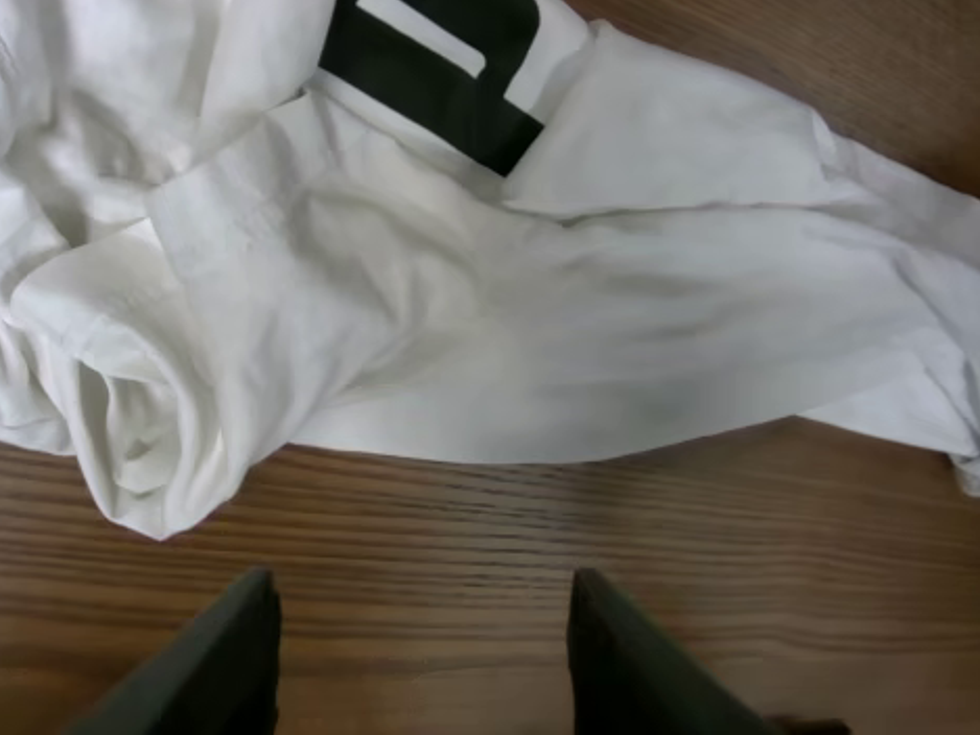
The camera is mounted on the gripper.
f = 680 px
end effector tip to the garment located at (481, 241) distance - 15 centimeters.
